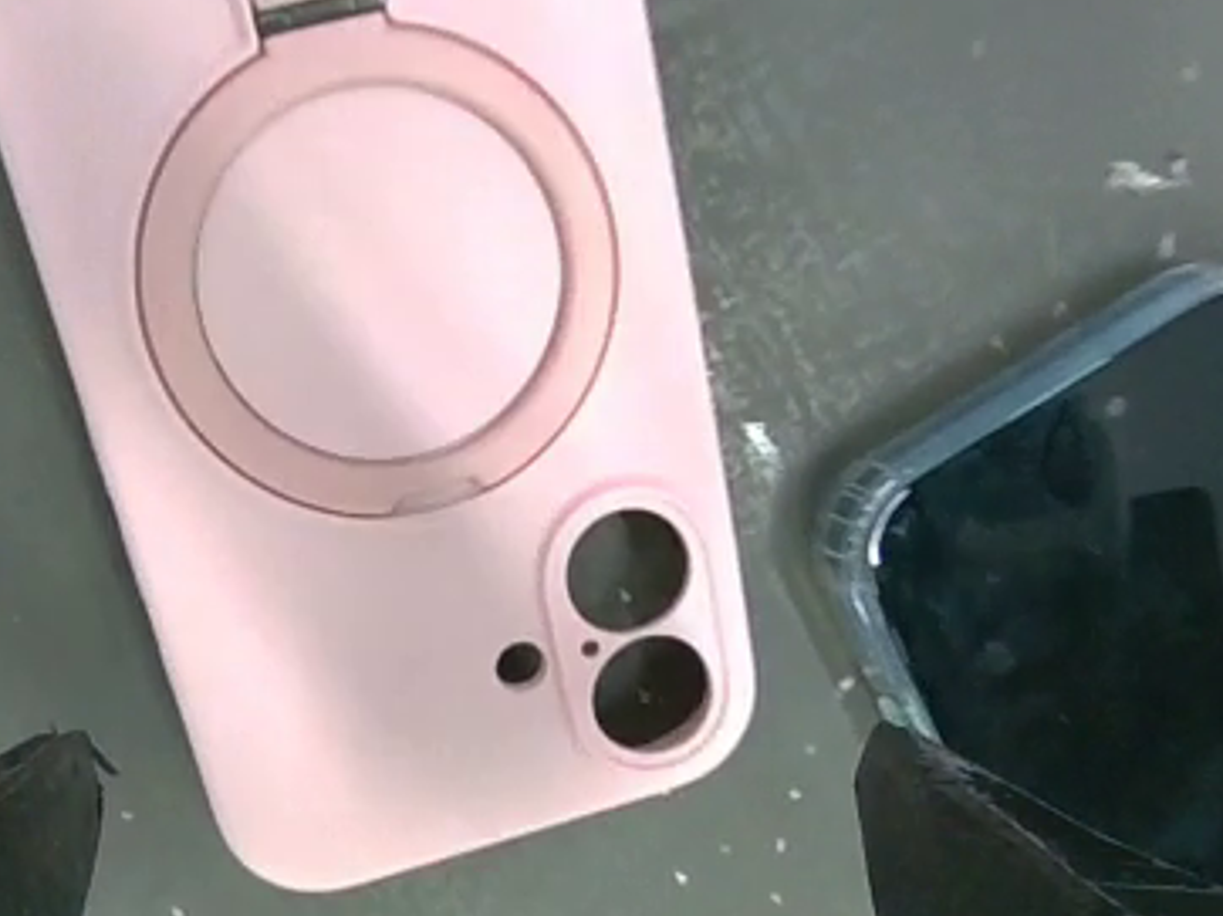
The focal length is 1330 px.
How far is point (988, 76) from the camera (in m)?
0.17
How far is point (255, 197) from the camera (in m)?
0.15
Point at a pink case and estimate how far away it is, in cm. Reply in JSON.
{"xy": [305, 38], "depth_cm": 14.5}
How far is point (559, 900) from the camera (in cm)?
19.6
